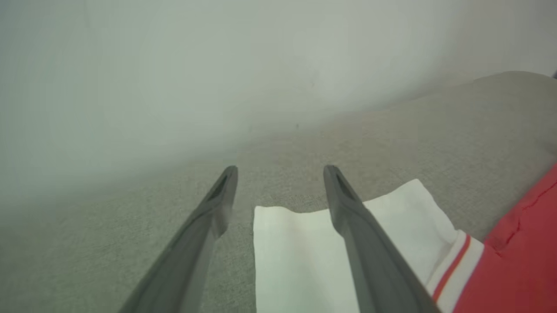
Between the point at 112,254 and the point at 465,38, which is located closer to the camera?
the point at 112,254

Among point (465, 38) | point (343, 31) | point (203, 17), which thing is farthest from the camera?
point (465, 38)

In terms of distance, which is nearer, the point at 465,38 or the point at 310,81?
the point at 310,81

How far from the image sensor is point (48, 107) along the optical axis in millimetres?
229

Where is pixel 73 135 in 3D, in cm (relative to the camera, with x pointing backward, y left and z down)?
(-25.8, 25.8, -3.8)

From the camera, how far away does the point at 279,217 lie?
0.17m

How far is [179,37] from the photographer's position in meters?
0.24

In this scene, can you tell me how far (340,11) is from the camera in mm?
300

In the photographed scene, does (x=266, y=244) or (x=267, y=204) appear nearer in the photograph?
(x=266, y=244)

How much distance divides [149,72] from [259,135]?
18.9 centimetres

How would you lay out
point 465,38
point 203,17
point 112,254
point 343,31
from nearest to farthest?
point 112,254 → point 203,17 → point 343,31 → point 465,38

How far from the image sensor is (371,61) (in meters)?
0.38

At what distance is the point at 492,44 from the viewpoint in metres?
0.50

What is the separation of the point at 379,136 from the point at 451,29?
37.1cm

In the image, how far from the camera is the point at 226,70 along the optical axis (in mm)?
288

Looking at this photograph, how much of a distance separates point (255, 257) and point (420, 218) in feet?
0.46

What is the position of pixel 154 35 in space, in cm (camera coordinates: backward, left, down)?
(-23.1, 13.7, -14.6)

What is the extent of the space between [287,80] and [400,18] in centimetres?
22.5

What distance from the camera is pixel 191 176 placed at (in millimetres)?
218

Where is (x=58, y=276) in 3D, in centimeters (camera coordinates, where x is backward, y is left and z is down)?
(-14.3, 15.8, 8.0)

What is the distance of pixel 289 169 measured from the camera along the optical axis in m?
0.22

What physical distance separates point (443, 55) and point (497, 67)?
0.31m

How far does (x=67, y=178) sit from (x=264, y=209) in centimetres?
30.4
